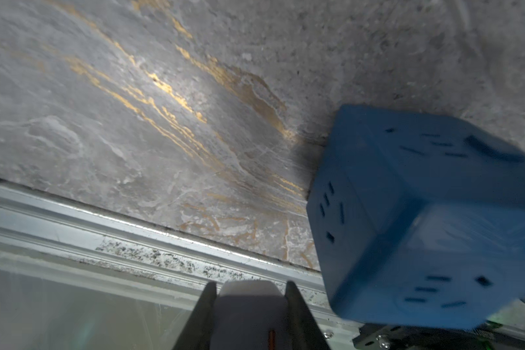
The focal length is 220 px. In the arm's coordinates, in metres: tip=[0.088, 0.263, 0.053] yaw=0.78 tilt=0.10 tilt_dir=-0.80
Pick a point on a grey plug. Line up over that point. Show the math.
Grey plug: pixel (249, 317)
Where the gripper would land: (255, 296)
Offset right in the picture ≈ -0.002 m
Offset up in the picture ≈ 0.012 m, ignoring height (the point only appears below the landing spot because of the viewpoint)
Picture right, in the arm's axes = (cos(yaw), sin(yaw)) = (cos(0.78), sin(0.78)) = (0.711, 0.703)
Picture up, in the arm's axes = (-sin(yaw), cos(yaw)) = (-0.703, 0.711)
Move = offset right · picture right + offset up · picture up = -0.002 · (0.711, 0.703) + 0.012 · (-0.703, 0.711) = (-0.010, 0.007) m
New position = tip + move = (0.088, 0.263) + (-0.010, 0.007) = (0.078, 0.270) m
Distance to move = √((-0.010)² + 0.007²) = 0.012 m
Lined up to begin with (within 0.02 m)? 0.012 < 0.02, so yes
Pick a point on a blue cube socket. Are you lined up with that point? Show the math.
Blue cube socket: pixel (440, 215)
Where the gripper would land: (255, 296)
Offset right in the picture ≈ 0.046 m
Offset up in the picture ≈ 0.056 m
Picture right, in the arm's axes = (cos(yaw), sin(yaw)) = (cos(0.78), sin(0.78)) = (0.711, 0.703)
Picture up, in the arm's axes = (-sin(yaw), cos(yaw)) = (-0.703, 0.711)
Move = offset right · picture right + offset up · picture up = 0.046 · (0.711, 0.703) + 0.056 · (-0.703, 0.711) = (-0.007, 0.072) m
New position = tip + move = (0.088, 0.263) + (-0.007, 0.072) = (0.081, 0.335) m
Distance to move = √((-0.007)² + 0.072²) = 0.072 m
Lined up (within 0.02 m)? 0.072 ≥ 0.02, so no
